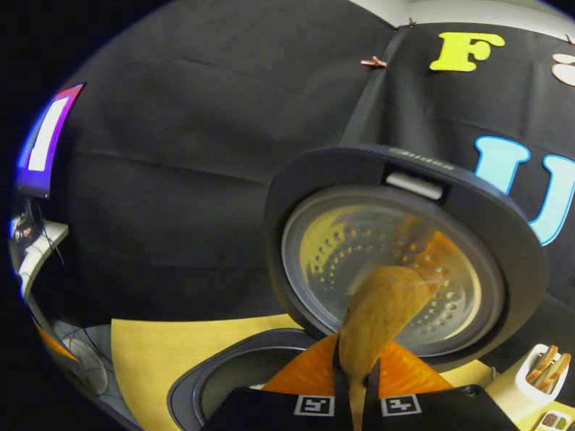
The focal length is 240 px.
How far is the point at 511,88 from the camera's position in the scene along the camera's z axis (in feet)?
1.074

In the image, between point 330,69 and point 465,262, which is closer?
point 465,262

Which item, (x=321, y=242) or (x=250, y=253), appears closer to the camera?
(x=321, y=242)

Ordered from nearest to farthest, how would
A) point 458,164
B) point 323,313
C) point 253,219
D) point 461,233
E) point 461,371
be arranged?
point 461,233
point 323,313
point 461,371
point 458,164
point 253,219

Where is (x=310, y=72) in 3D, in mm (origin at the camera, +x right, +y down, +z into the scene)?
(44, -683, 808)

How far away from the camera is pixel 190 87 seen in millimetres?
728

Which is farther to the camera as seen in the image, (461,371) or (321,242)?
(461,371)

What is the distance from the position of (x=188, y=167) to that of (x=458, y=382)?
3.750ft

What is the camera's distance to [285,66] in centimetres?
82.7

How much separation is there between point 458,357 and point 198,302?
0.919 metres

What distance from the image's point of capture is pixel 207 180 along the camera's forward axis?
94.0cm

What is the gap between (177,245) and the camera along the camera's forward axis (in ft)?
3.077

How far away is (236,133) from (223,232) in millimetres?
486

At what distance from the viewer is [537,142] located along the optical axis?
0.308 m

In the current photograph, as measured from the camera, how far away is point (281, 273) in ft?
0.790

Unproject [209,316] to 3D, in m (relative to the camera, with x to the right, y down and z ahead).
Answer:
(-0.330, 0.419, 0.787)

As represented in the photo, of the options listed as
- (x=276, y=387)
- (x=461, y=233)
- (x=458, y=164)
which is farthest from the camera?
(x=458, y=164)

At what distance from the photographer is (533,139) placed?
31.5 cm

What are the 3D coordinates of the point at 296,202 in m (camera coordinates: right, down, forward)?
(0.007, -0.011, 0.182)

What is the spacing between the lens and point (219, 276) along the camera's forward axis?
99.6 centimetres

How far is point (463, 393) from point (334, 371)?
0.056 metres

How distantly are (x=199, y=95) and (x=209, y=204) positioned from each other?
1.712 feet

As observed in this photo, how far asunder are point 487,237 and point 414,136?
2.043 ft
